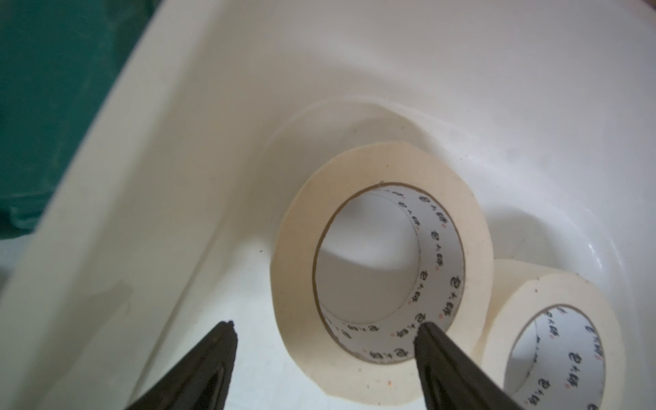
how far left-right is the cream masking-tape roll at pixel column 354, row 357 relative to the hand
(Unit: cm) 1.3 cm to the right
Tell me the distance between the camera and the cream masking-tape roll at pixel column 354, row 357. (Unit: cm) 10.6 cm
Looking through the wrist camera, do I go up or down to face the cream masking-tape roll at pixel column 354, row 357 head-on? Down
